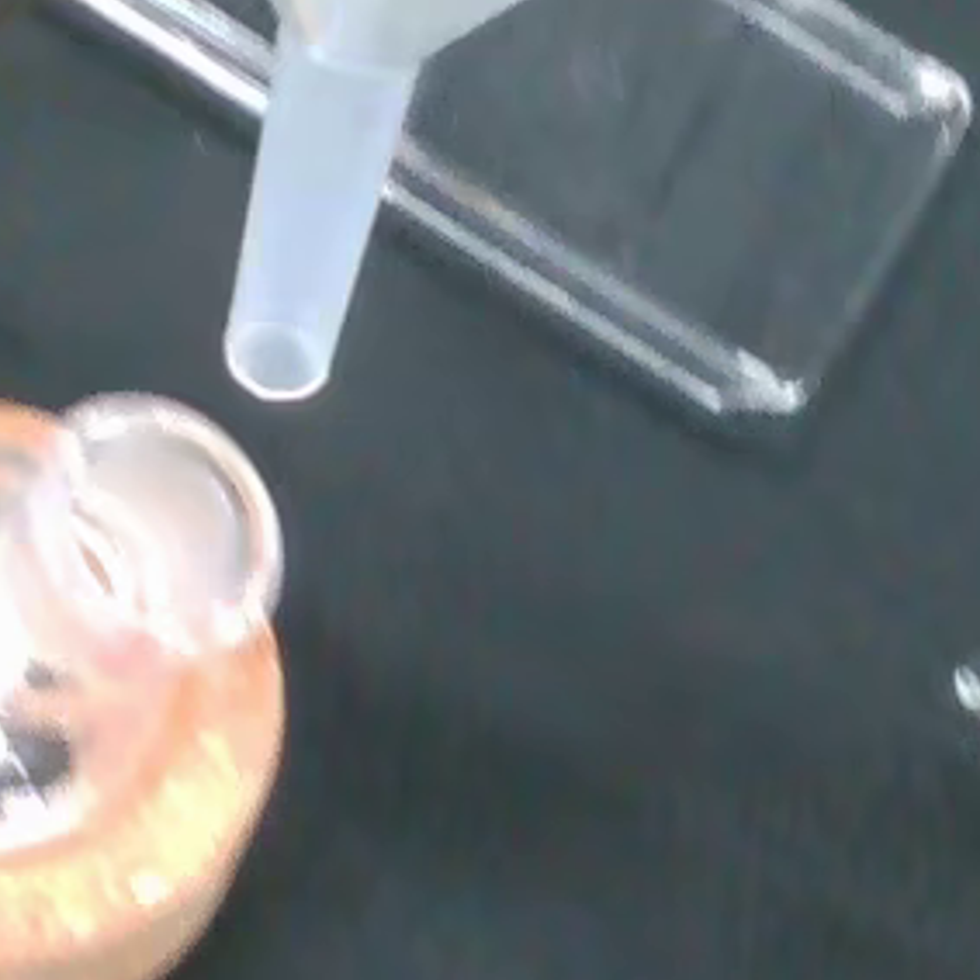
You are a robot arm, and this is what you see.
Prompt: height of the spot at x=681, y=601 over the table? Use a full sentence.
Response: Measured up from the table, the spot at x=681, y=601 is at 0 mm.

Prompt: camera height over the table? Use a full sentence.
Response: The lens's height over the table is 266 mm.

